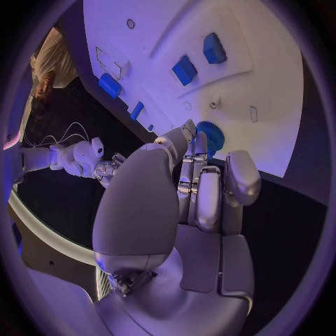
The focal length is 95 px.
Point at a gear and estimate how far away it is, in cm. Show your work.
Pixel: (208, 136)
Edges: (205, 121), (217, 150)
Size in pixels = sqrt((217 - 205)^2 + (150 - 121)^2) = 31 px
True size ≈ 4.9 cm
Depth = focal length * true size / size in pixels = 95 * 4.9 / 31 = 15.0 cm
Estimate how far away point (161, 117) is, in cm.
21.3
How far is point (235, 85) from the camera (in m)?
0.074
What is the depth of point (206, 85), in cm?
9.7
